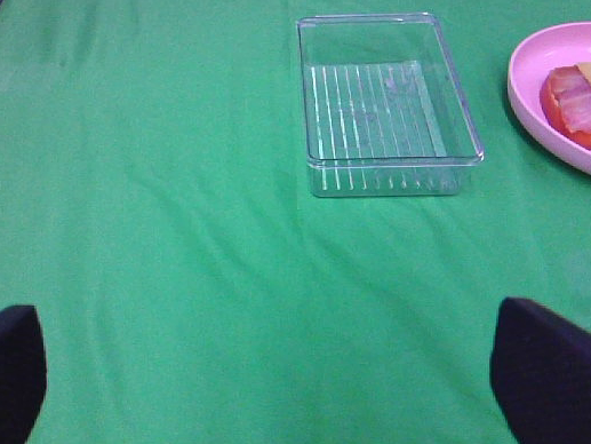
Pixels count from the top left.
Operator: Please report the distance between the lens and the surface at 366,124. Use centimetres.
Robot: 51.6
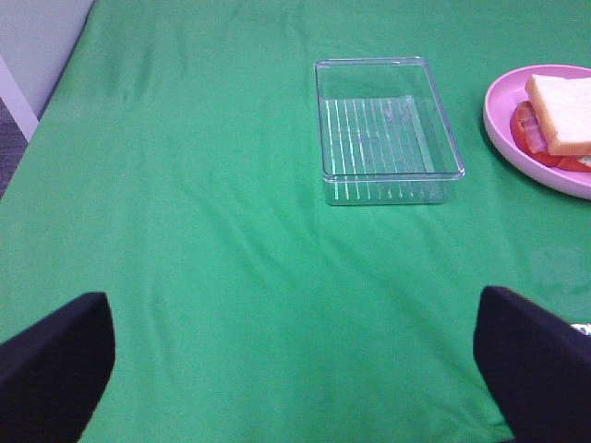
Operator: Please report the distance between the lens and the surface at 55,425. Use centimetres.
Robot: 9.4
